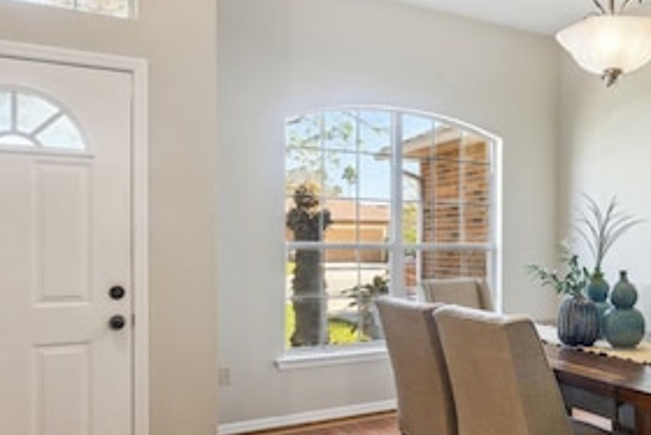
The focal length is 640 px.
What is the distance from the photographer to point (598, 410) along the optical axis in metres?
2.88

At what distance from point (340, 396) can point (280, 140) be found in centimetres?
179

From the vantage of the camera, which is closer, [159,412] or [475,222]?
[159,412]

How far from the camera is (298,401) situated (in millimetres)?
4421

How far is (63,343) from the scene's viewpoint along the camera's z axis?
10.3 feet

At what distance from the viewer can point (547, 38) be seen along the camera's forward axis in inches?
209

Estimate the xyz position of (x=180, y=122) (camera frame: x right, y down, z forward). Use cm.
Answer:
(-65, -45, 336)

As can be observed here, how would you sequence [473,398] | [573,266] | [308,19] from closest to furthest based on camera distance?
1. [473,398]
2. [573,266]
3. [308,19]

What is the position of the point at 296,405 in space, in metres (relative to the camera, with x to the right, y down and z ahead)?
(-0.15, 1.27, 4.42)

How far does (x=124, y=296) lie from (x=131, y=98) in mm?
906

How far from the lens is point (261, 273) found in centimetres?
439

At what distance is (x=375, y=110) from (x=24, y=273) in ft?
8.32

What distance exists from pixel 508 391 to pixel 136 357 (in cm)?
186

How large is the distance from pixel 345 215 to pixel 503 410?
8.84ft

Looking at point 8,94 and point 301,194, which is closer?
point 8,94

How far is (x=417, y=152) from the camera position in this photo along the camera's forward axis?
16.1 feet

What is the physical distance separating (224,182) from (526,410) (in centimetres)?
276

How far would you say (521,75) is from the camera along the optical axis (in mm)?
5205

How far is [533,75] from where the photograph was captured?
5250 millimetres

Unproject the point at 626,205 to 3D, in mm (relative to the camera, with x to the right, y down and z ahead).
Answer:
(2274, -91, 4503)

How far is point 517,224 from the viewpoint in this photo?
202 inches

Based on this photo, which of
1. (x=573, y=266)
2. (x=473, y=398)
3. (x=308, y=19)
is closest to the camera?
(x=473, y=398)
